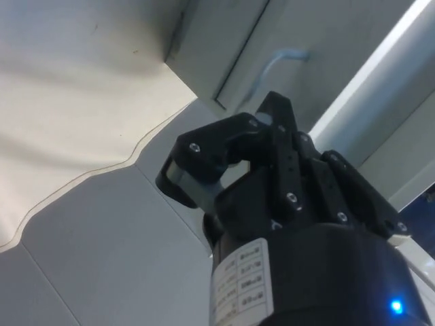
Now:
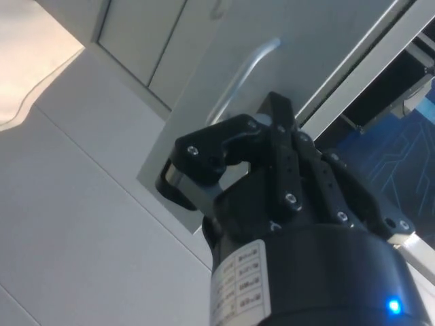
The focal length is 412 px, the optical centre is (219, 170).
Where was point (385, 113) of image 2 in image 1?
out of view
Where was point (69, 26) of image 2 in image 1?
[193, 85]
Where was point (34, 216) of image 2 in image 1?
[111, 252]
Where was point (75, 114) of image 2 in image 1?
[157, 161]
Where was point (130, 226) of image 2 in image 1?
[197, 271]
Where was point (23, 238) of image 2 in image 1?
[99, 272]
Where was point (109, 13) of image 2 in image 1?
[230, 76]
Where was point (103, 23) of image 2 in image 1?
[224, 84]
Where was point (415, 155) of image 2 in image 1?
out of view
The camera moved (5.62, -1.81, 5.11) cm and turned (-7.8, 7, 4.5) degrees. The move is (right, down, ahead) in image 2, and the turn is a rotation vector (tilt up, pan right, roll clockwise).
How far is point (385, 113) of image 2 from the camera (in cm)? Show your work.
In image 1: out of view, so can't triangulate
Depth ≈ 217.2 cm
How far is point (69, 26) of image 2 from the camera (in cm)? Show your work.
In image 1: (193, 85)
Lens distortion: small
With the camera's turn undone = (193, 85) rotated by (7.8, -7, -4.5) degrees = (130, 27)
Parallax in x = 130 - 69 = 61 px
Pixels from centre = 130 - 219 = -89 px
Depth = (focal length × move right - pixels from centre × move ahead) / parallax = (412 × 5.62 - (-89) × 5.11) / 61 = (2315.44 - (-454.79)) / 61 = 2770.23 / 61 = 45.4 cm
